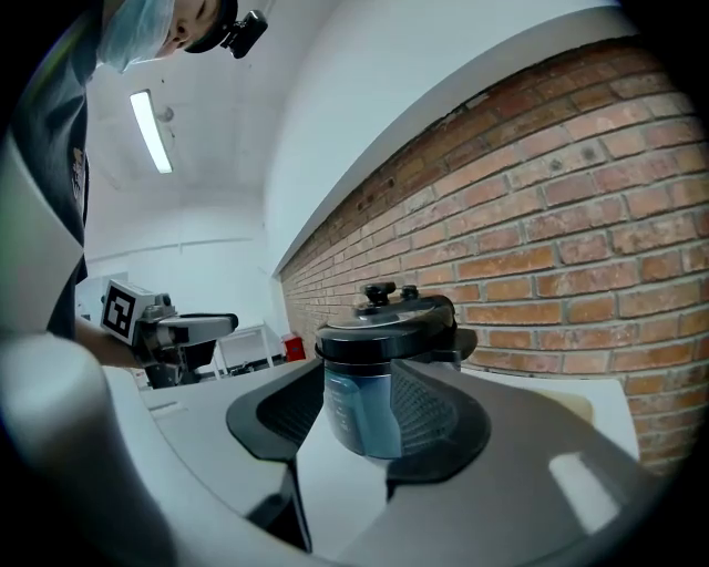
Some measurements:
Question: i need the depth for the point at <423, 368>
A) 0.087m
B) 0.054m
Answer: A

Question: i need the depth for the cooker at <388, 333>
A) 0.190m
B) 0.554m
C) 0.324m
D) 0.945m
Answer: A

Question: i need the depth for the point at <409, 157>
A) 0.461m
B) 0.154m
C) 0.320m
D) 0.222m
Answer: A

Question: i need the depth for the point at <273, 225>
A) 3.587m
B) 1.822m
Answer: B

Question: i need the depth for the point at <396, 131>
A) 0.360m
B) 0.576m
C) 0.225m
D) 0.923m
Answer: A

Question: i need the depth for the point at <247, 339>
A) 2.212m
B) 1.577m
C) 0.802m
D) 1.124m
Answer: A

